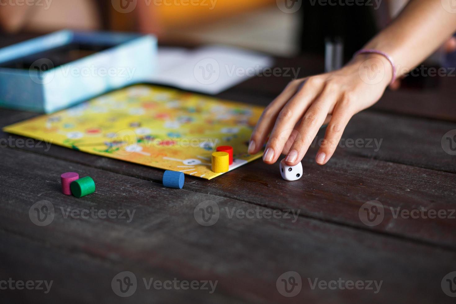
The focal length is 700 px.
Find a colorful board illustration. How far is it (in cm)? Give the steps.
Pixel: (151, 128)
Opposite edges: (5, 128), (251, 131)
Span in pixels = √((251 − 5)² + (131 − 128)²) = 246 px
Actual span ≈ 28.3 cm
Depth = focal length × actual span / span in pixels = 700 × 28.3 / 246 = 80.5 cm
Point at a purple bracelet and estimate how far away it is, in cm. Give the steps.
Pixel: (382, 54)
Opposite edges: (363, 48), (395, 69)
Span in pixels = √((395 − 363)² + (69 − 48)²) = 38 px
Actual span ≈ 4.2 cm
Depth = focal length × actual span / span in pixels = 700 × 4.2 / 38 = 77.4 cm
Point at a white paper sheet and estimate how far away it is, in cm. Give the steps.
Pixel: (208, 68)
Opposite edges: (158, 70), (271, 64)
Span in pixels = √((271 − 158)² + (70 − 64)²) = 113 px
Actual span ≈ 16.8 cm
Depth = focal length × actual span / span in pixels = 700 × 16.8 / 113 = 104.1 cm
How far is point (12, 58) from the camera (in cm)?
94.3
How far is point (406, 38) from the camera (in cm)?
77.7
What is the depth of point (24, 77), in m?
0.843
